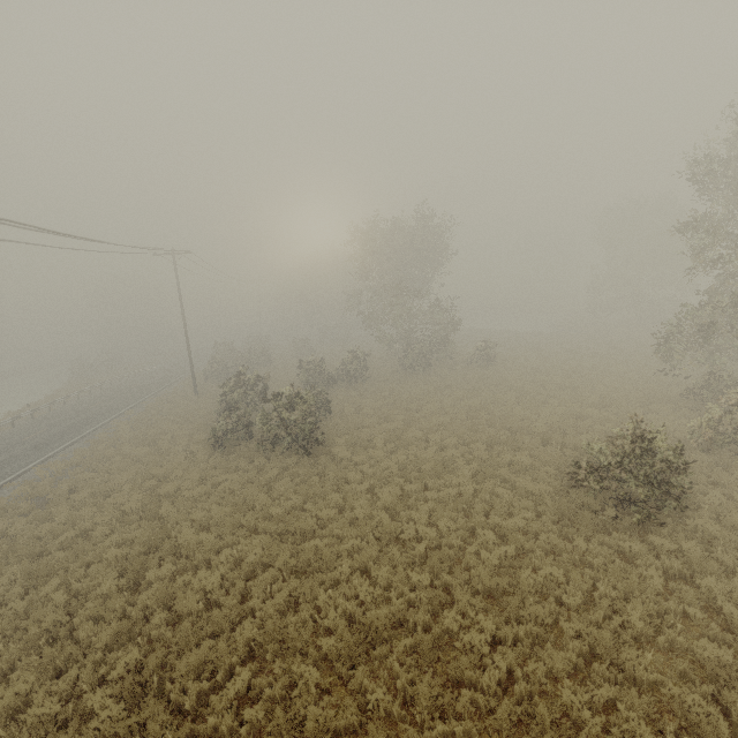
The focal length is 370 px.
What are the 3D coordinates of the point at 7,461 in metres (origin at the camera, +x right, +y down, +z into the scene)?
(-19.73, 5.07, 20.14)

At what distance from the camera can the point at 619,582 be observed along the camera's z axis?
818cm

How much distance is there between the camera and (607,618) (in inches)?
296

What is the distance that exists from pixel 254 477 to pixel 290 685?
8.93m

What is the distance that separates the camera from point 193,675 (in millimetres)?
7316

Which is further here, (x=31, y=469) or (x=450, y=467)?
(x=31, y=469)

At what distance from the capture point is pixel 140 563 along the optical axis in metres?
10.4

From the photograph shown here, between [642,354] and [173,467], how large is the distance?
3304 centimetres

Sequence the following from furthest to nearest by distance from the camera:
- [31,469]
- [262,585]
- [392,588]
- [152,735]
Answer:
[31,469]
[262,585]
[392,588]
[152,735]

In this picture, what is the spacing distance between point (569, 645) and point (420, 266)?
94.5 ft

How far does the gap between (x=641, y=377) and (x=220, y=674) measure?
1010 inches

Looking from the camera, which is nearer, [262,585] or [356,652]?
[356,652]

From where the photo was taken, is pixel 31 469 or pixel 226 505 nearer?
pixel 226 505

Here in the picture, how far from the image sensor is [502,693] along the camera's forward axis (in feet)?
21.9

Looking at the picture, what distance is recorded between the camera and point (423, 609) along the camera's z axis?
823cm

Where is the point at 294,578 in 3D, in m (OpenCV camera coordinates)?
(-2.02, 5.67, 10.00)

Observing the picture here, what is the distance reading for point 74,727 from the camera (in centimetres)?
653

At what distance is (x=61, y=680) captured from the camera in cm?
755

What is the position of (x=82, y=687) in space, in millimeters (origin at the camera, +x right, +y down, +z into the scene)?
(-5648, 6285, 7273)

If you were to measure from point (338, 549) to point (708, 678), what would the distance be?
313 inches

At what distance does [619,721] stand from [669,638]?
2.19 m

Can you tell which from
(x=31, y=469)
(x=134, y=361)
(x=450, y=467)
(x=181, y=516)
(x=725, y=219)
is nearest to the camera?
(x=181, y=516)
